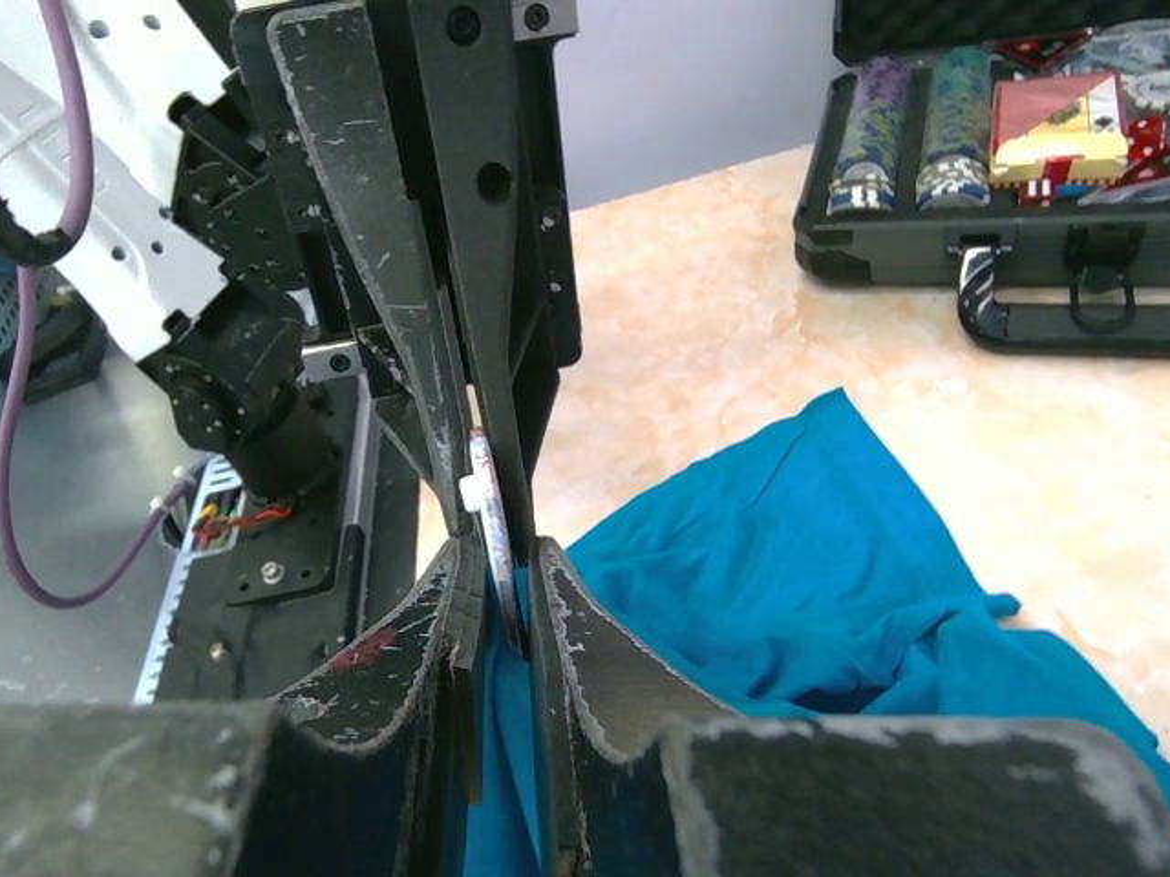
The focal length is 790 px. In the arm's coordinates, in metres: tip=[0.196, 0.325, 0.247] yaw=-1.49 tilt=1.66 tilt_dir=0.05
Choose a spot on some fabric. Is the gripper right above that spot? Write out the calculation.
Fabric: at (863, 631)
Spot straight below the gripper: (506, 553)
Error right in the picture ≈ 0.102 m
Error up in the picture ≈ 0.091 m, ignoring height (the point only appears below the landing spot because of the viewpoint)
Picture right, in the arm's axes = (cos(yaw), sin(yaw)) = (cos(-1.49), sin(-1.49)) = (0.081, -0.997)
Picture up, in the arm's axes = (-sin(yaw), cos(yaw)) = (0.997, 0.081)
Move = error right · picture right + error up · picture up = 0.102 · (0.081, -0.997) + 0.091 · (0.997, 0.081) = (0.099, -0.094) m
Target = tip + move = (0.196, 0.325) + (0.099, -0.094) = (0.295, 0.231) m
Length of the move = √(0.099² + (-0.094)²) = 0.137 m
Lined up (within 0.02 m)? 0.137 ≥ 0.02, so no
